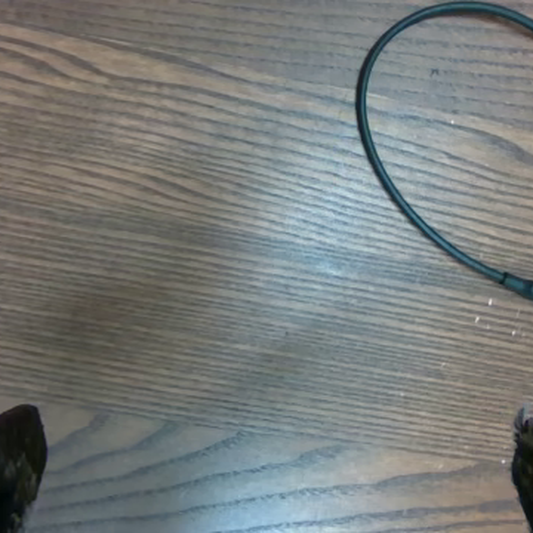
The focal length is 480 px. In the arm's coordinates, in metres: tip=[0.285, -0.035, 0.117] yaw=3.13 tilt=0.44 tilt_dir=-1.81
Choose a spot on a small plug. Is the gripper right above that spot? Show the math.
Small plug: at (530, 289)
Spot straight below the gripper: (255, 333)
Error right in the image ≈ 0.130 m
Error up in the image ≈ 0.022 m
Image right, in the arm's axes = (cos(yaw), sin(yaw)) = (cos(3.13), sin(3.13)) = (-1.000, 0.012)
Image up, in the arm's axes = (-sin(yaw), cos(yaw)) = (-0.012, -1.000)
Move = error right × image right + error up × image up = 0.130 × (-1.000, 0.012) + 0.022 × (-0.012, -1.000) = (-0.130, -0.020) m
Target = tip + move = (0.285, -0.035) + (-0.130, -0.020) = (0.155, -0.055) m
Distance to move = √((-0.130)² + (-0.020)²) = 0.132 m
Lined up (within 0.02 m)? 0.132 ≥ 0.02, so no
